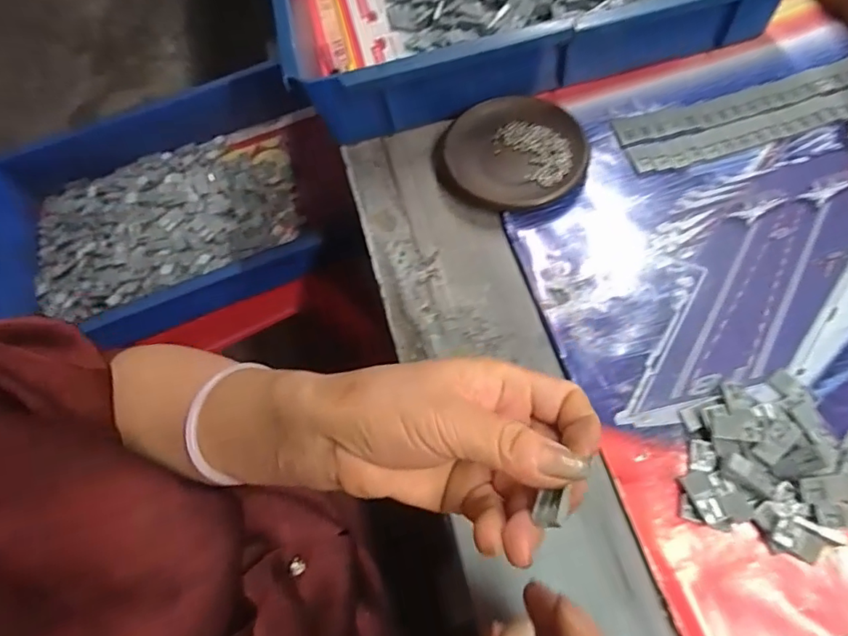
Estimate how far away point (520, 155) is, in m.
0.409
